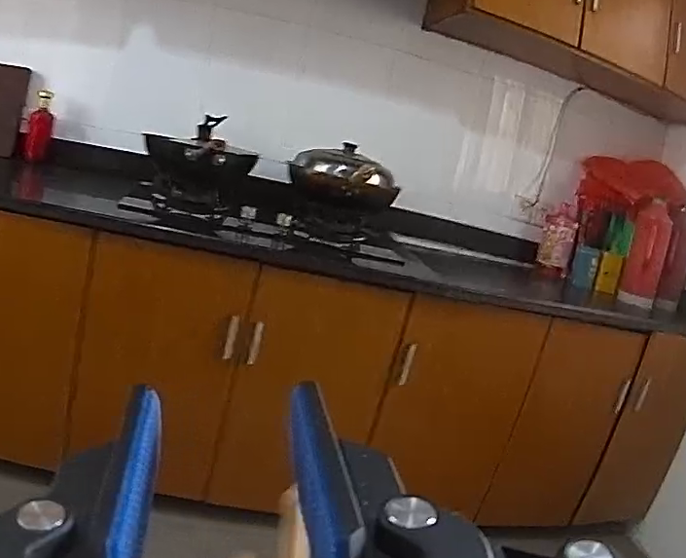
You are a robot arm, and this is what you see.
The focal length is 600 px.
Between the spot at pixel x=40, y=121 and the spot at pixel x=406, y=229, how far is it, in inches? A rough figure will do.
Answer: 48in
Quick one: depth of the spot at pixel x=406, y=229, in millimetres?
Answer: 1981mm
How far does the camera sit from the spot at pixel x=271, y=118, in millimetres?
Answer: 1817mm
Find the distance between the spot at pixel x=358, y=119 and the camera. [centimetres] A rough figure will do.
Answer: 188cm
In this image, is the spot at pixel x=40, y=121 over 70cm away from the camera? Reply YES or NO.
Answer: YES
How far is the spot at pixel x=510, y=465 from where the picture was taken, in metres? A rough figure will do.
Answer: 1.64m
